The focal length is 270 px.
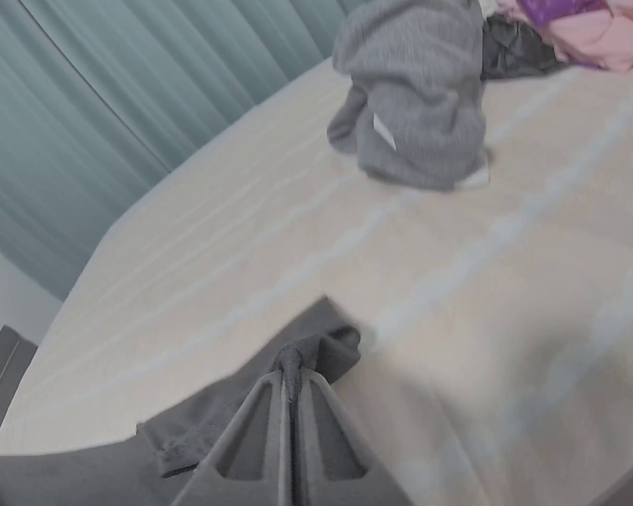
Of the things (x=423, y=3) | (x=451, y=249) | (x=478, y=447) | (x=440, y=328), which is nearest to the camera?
(x=478, y=447)

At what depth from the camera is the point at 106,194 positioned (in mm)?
1287

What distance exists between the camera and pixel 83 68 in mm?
844

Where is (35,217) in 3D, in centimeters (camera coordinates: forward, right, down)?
(123.0, -184.8, -21.1)

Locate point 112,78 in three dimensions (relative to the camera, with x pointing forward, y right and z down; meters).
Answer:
(0.928, -0.961, -0.832)

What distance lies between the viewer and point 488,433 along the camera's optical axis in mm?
93

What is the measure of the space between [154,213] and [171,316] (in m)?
0.507

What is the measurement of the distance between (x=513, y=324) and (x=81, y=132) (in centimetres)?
173.8

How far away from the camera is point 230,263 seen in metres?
0.275

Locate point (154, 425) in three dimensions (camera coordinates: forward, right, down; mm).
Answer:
(152, -110, 124)

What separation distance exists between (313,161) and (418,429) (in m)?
0.296

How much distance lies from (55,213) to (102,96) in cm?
86.9

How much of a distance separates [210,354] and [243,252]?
0.110 meters

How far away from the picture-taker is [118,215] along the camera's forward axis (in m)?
1.388

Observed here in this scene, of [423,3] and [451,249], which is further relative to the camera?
[423,3]

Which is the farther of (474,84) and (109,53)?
(109,53)

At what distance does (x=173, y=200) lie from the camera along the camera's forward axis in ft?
2.057

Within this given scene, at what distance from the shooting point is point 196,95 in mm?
1097

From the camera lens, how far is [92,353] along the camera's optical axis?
0.320 meters

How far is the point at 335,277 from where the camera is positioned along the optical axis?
0.191 m

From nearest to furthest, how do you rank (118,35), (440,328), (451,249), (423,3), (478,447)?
(478,447) < (440,328) < (451,249) < (423,3) < (118,35)

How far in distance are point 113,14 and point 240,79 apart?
2.303 ft
